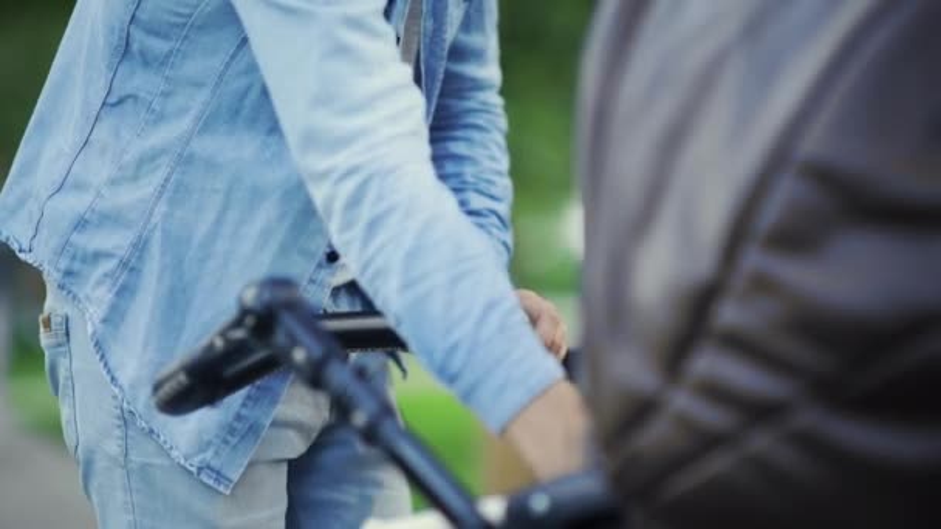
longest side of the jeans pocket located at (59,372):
15.0 cm
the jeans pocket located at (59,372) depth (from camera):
248.7 cm
